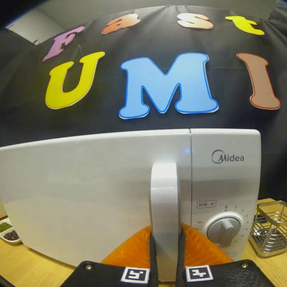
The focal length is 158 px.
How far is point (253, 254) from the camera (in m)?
0.226
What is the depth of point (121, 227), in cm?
14.4
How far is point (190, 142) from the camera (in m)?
0.131
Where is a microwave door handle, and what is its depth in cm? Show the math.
Location: (165, 210)
Opposite edges: (150, 222), (180, 221)
Apparent size = sqrt((180 - 150)^2 + (222 - 221)^2) = 30 px
Real size ≈ 2.2 cm
Depth = focal length * real size / apparent size = 158 * 2.2 / 30 = 11.6 cm
